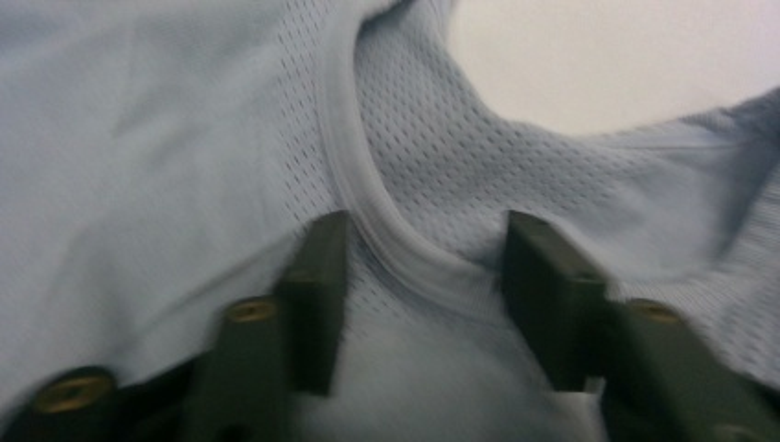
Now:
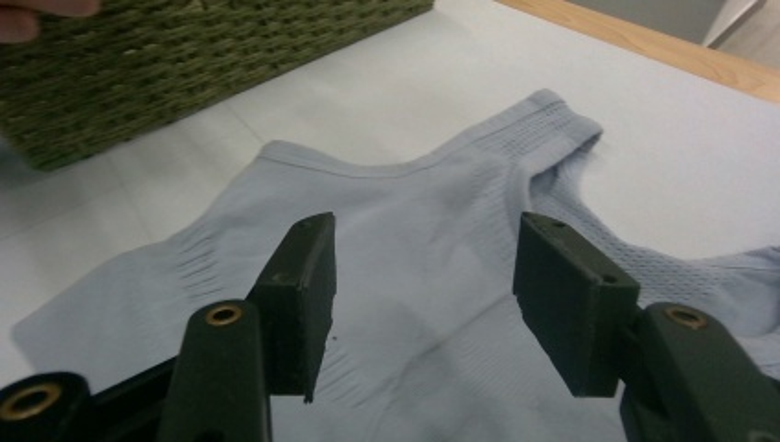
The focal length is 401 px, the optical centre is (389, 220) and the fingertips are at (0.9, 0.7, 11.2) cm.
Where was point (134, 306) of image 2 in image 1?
out of view
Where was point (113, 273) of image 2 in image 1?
out of view
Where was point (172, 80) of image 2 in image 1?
out of view
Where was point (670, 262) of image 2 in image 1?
[564, 144]
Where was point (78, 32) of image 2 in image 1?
out of view
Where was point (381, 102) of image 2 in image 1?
out of view
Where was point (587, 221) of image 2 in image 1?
[443, 76]
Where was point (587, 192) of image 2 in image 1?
[460, 23]
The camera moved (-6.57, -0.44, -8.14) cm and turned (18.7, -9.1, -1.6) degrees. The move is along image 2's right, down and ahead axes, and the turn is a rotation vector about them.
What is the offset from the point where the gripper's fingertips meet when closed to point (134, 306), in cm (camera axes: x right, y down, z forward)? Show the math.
In image 1: out of view, so can't triangulate
Depth by eye ≈ 19.9 cm
Right of the camera = (x − centre x) × depth / focal length = (134 − 389) × 19.9 / 401 = -12.7 cm
Down from the camera = (y − centre y) × depth / focal length = (306 − 220) × 19.9 / 401 = 4.3 cm
From the fingertips = (right, down, depth) − fingertips = (-12.7, 4.3, 19.9) − (0.9, 0.7, 11.2) = (-13.6, 3.6, 8.7) cm
Would the fingertips close on that exact spot? no
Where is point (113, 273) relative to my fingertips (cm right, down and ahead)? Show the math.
In image 1: out of view, so can't triangulate
Depth by eye ≈ 21.0 cm
Right of the camera = (x − centre x) × depth / focal length = (113 − 389) × 21.0 / 401 = -14.5 cm
Down from the camera = (y − centre y) × depth / focal length = (273 − 220) × 21.0 / 401 = 2.8 cm
From the fingertips = (right, down, depth) − fingertips = (-14.5, 2.8, 21.0) − (0.9, 0.7, 11.2) = (-15.4, 2.1, 9.8) cm
Would the fingertips close on that exact spot? no
